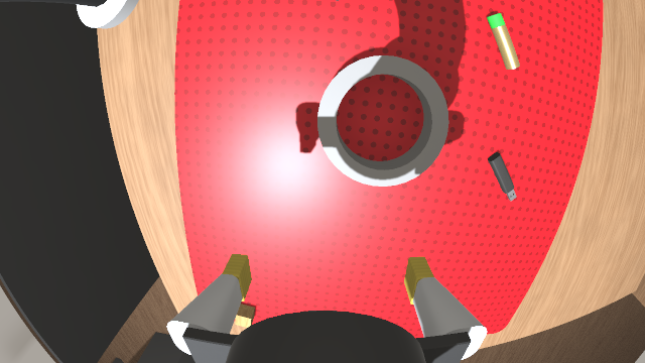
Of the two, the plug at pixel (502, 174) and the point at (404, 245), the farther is the point at (404, 245).
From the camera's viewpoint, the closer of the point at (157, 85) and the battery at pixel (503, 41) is the battery at pixel (503, 41).
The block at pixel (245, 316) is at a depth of 12in.
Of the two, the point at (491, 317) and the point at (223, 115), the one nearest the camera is the point at (223, 115).
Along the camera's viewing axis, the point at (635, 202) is 10in out.
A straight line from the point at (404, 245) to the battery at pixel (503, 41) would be 9in long.
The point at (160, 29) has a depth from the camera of 8in.
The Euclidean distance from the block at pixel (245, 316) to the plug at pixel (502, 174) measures 13in.
